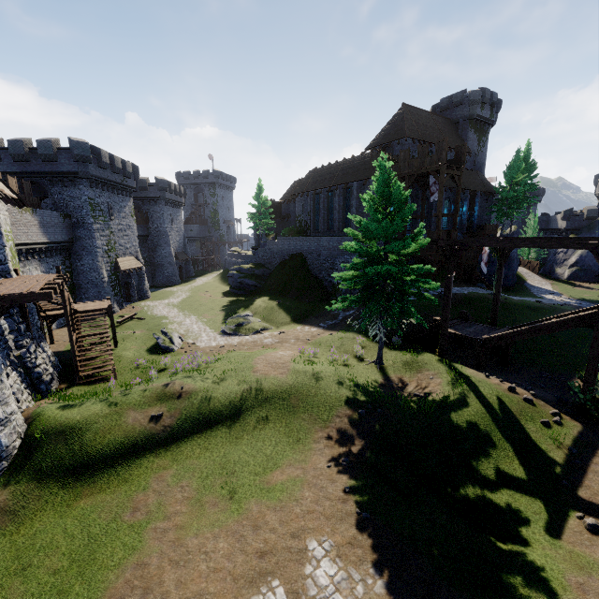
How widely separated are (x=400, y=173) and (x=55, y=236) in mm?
33106

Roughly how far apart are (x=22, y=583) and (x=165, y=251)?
47.9 metres

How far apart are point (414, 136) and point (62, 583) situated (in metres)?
46.4

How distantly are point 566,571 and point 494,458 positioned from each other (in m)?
3.68

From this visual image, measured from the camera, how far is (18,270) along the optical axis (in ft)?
48.5

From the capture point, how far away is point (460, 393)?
43.7ft

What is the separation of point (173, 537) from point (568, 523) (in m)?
10.6

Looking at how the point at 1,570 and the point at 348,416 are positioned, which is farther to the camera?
the point at 348,416

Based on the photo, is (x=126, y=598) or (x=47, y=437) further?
(x=47, y=437)

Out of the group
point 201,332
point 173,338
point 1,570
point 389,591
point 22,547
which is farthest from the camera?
point 201,332

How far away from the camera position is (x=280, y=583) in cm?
696

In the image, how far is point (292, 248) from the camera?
38.3 m

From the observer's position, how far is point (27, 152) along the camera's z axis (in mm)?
27875

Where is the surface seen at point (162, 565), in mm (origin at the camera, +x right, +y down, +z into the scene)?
(-3435, 6671, 7504)

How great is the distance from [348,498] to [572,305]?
123 ft

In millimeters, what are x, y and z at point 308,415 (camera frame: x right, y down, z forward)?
(393, 5105, 13227)

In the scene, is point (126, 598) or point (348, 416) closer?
point (126, 598)

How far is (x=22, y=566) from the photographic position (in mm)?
7664

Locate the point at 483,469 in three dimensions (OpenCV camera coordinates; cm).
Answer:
(620, 573, 1010)

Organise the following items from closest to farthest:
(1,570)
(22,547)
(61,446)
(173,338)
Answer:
(1,570)
(22,547)
(61,446)
(173,338)

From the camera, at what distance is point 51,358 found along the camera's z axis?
17.3m

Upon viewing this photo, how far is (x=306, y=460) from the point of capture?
11031mm

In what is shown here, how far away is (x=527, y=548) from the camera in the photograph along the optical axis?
7.55 m
